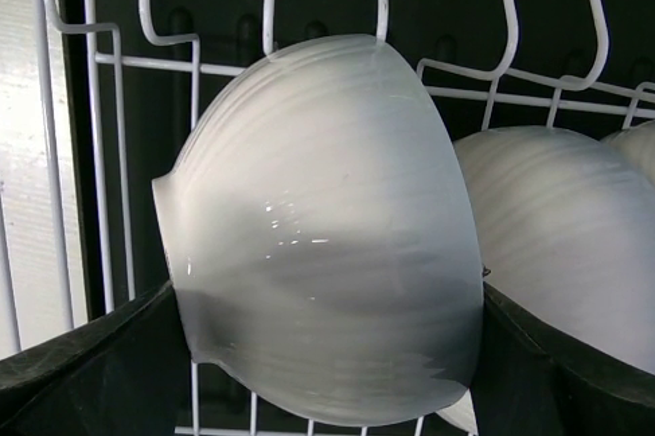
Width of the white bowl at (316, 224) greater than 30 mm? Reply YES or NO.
YES

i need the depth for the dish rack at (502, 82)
242 mm

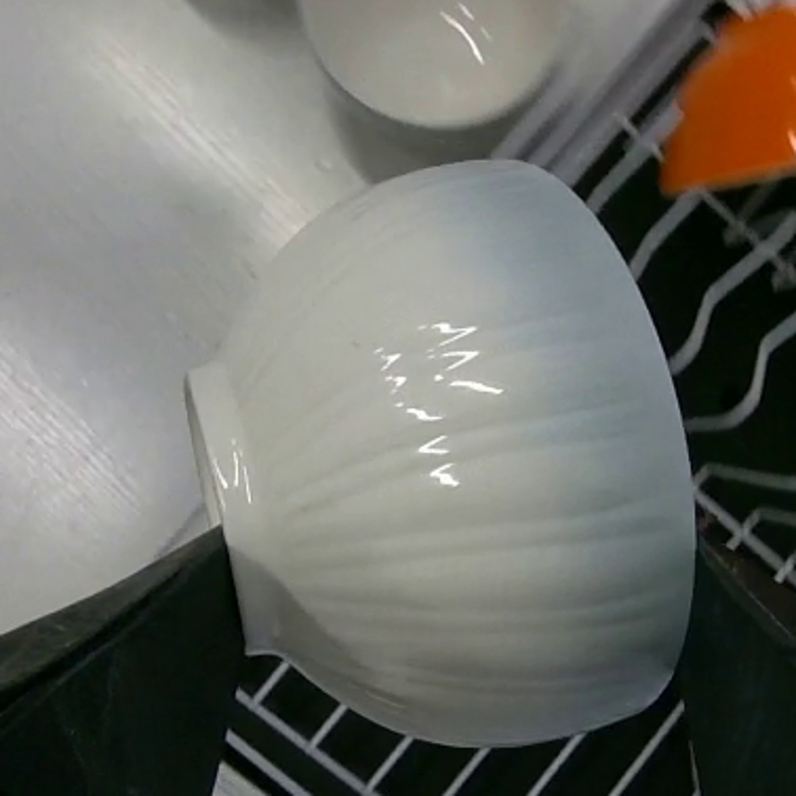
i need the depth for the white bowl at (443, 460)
118 mm

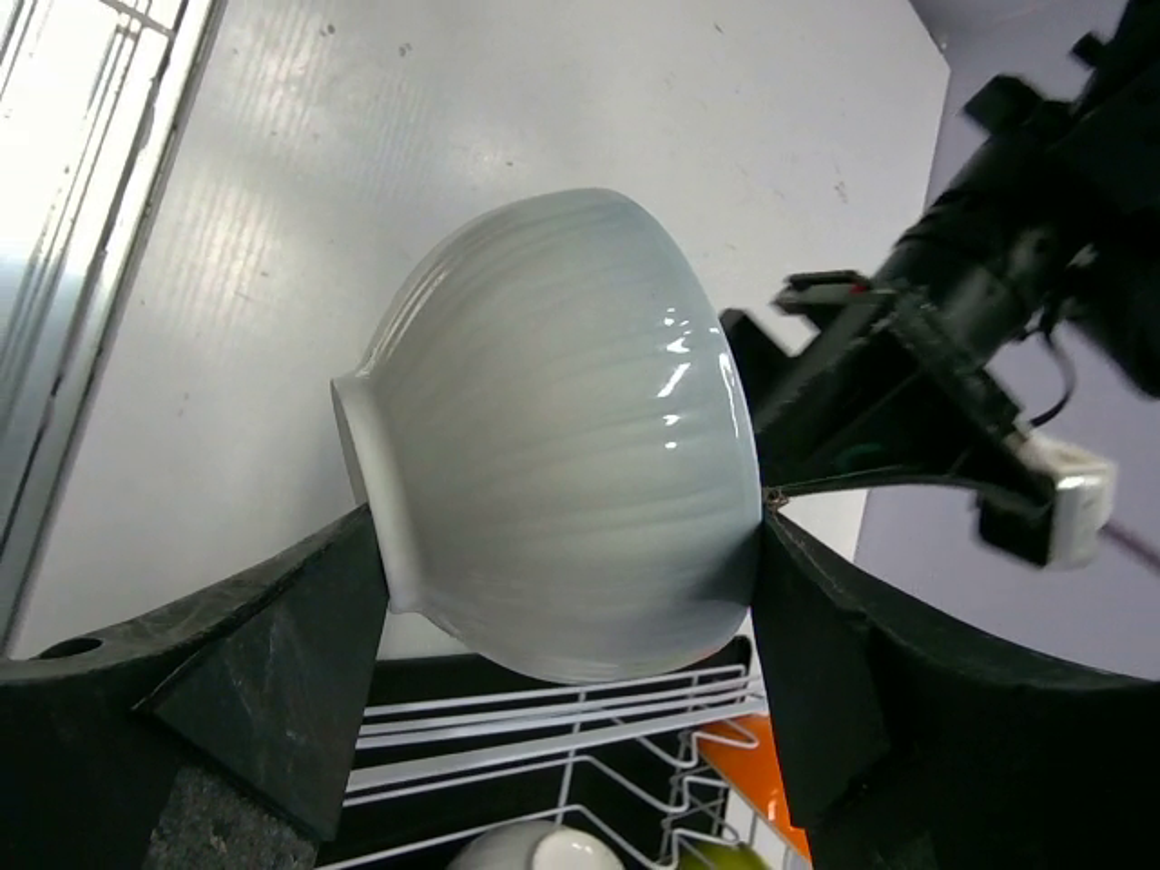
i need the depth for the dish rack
439 mm

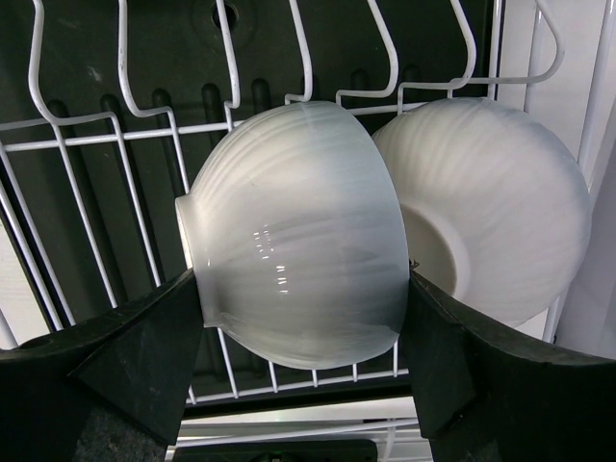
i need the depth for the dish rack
241 mm

